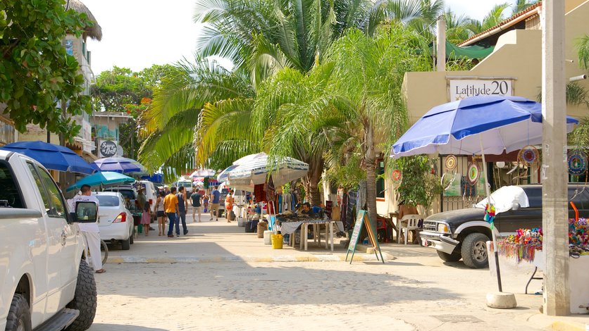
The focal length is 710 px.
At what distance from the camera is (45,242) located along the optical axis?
6.40m

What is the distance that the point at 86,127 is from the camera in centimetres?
3801

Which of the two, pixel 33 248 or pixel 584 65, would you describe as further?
pixel 584 65

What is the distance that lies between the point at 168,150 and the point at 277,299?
15.1 meters

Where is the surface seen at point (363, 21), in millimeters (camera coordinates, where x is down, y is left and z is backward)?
(-5161, -2461, -25474)

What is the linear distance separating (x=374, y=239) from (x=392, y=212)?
6027 millimetres

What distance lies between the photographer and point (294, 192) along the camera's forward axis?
3019cm

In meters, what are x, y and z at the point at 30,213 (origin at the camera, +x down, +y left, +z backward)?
(0.40, 2.18, -5.88)

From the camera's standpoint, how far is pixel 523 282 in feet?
43.0

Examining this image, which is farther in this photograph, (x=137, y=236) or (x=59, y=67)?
(x=137, y=236)

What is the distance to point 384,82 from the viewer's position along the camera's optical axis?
18262 millimetres

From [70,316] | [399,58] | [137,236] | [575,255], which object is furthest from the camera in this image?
[137,236]

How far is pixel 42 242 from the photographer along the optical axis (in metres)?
6.28

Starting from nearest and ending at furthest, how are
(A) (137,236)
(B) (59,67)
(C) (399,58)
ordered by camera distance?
(B) (59,67) → (C) (399,58) → (A) (137,236)

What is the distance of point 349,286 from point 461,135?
3759 millimetres

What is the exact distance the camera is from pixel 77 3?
29.6m

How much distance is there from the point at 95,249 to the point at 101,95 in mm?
48795

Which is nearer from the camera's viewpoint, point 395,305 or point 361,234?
point 395,305

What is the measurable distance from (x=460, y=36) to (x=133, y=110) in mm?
26369

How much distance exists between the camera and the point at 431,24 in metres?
27.5

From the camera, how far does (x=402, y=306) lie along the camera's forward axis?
10619 mm

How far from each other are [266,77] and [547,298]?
1551 cm

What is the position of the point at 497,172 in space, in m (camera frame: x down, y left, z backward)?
(0.23, -6.25, -21.93)
